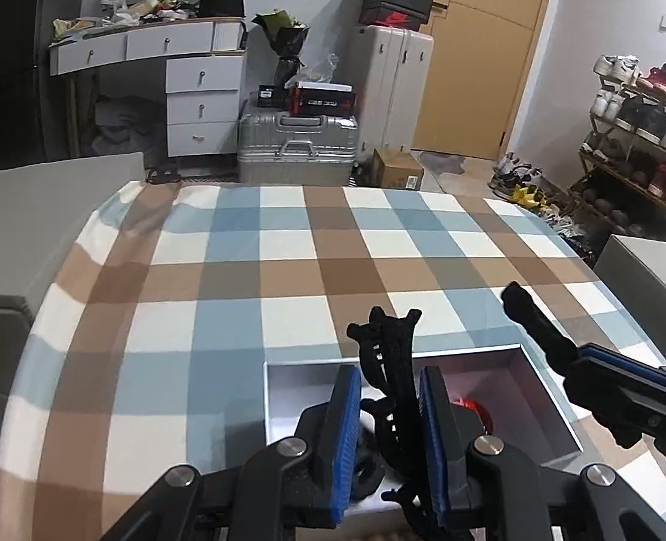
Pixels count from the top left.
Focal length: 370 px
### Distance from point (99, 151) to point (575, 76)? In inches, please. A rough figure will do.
104

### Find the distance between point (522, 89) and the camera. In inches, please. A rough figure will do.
79

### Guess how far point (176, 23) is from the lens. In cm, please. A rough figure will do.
118

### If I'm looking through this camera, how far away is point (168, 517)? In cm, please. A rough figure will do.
6

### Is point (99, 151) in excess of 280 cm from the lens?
no

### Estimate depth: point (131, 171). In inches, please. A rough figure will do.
19

